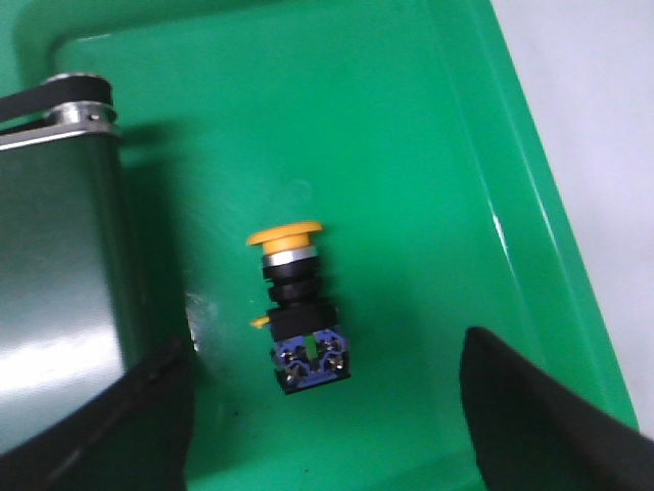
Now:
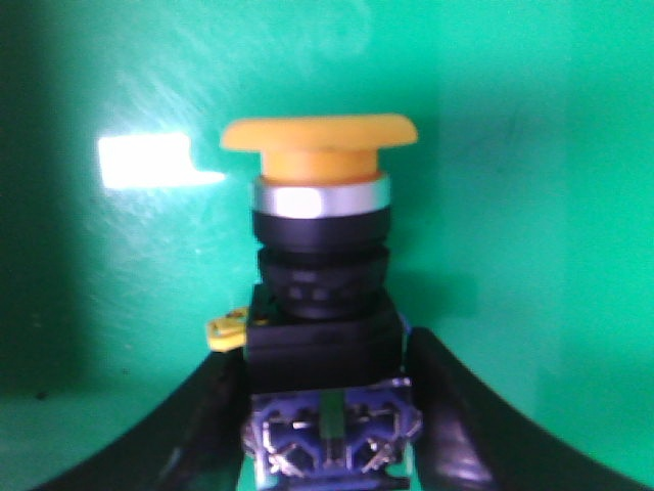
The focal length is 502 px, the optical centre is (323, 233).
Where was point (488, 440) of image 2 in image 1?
on the gripper
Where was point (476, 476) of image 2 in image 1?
on the gripper
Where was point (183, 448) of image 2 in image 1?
on the gripper
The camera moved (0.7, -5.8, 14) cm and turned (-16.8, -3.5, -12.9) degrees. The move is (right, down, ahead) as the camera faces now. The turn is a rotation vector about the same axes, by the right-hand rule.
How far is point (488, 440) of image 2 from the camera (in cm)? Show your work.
Match in image 1: it moves with the camera, so can't triangulate
Depth by eye ≈ 7.1 cm
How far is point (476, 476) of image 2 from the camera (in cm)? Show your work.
Match in image 1: it moves with the camera, so can't triangulate
Depth by eye ≈ 6.9 cm
